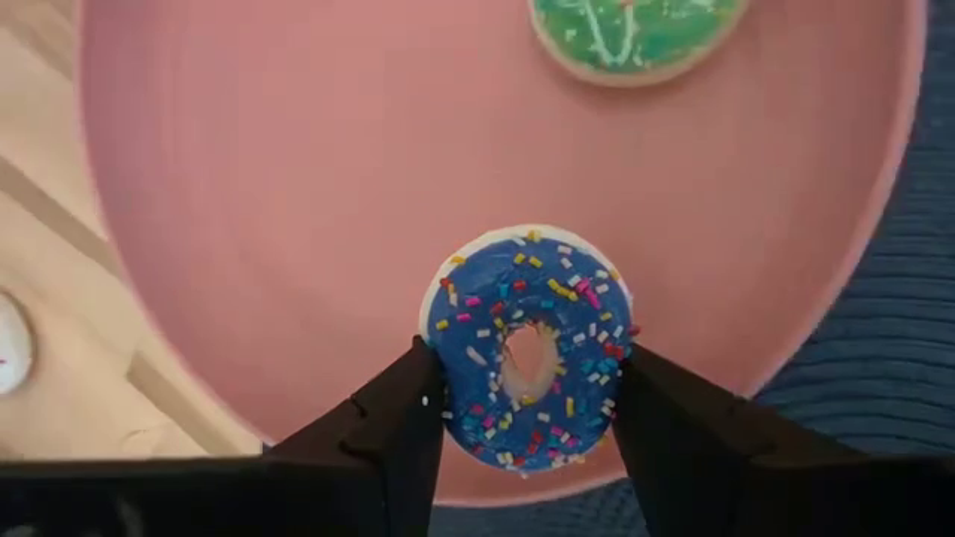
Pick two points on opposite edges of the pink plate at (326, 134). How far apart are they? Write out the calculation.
Actual size ≈ 19.0 cm
Opposite edges: (108, 220), (876, 220)
Size in pixels = 876 - 108 = 768 px
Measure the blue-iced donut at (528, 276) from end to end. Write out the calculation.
Actual size ≈ 4.7 cm
Opposite edges: (503, 230), (565, 463)
Size in pixels = sqrt((565 - 503)^2 + (463 - 230)^2) = 241 px
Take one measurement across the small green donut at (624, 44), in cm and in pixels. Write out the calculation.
Actual size ≈ 3.8 cm
Opposite edges: (542, 43), (719, 43)
Size in pixels = 719 - 542 = 177 px
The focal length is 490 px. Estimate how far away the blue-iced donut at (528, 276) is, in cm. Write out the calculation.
Depth = focal length * actual size / size in pixels = 490 * 4.7 / 241 = 9.6 cm
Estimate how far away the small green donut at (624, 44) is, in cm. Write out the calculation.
Depth = focal length * actual size / size in pixels = 490 * 3.8 / 177 = 10.5 cm
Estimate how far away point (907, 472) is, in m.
0.039
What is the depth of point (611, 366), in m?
0.092
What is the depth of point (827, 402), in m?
0.128
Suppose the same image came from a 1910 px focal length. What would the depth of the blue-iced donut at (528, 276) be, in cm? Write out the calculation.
Depth = focal length * actual size / size in pixels = 1910 * 4.7 / 241 = 37.2 cm
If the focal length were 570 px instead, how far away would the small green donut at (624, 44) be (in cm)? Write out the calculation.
Depth = focal length * actual size / size in pixels = 570 * 3.8 / 177 = 12.2 cm
